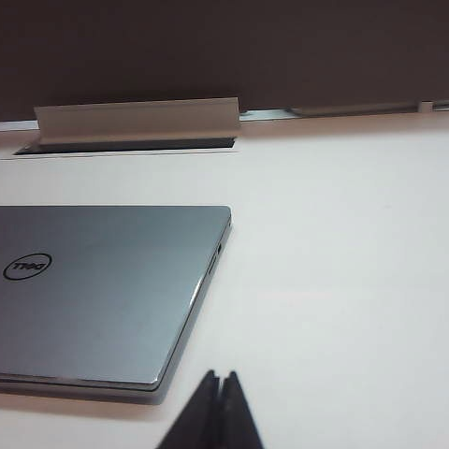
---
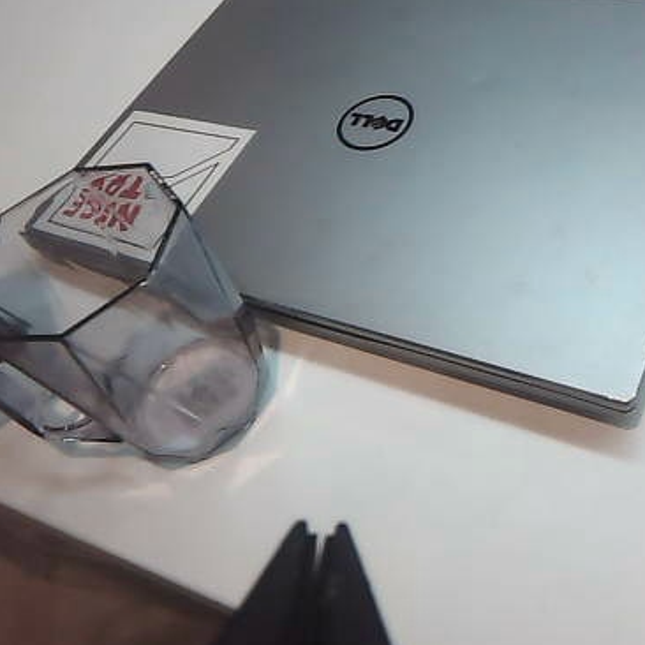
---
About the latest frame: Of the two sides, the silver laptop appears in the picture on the right.
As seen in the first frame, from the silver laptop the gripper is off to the right.
